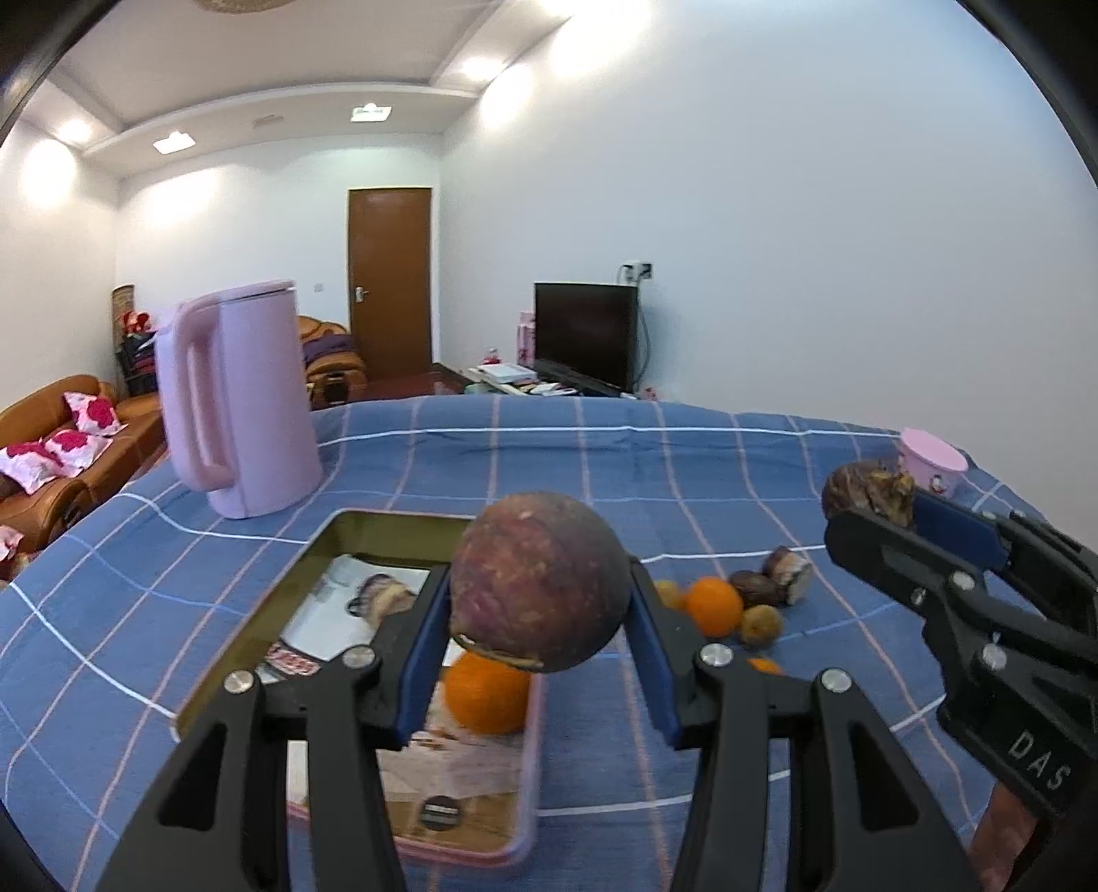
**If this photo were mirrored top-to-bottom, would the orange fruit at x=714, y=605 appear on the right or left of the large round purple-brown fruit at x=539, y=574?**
Right

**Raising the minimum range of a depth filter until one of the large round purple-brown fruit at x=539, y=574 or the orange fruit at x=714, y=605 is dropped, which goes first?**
The large round purple-brown fruit

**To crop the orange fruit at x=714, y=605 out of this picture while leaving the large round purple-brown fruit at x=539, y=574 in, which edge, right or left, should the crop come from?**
Right

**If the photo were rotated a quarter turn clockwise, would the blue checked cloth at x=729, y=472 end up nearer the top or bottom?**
Bottom

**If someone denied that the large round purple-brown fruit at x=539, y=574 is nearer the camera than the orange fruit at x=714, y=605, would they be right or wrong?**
Wrong

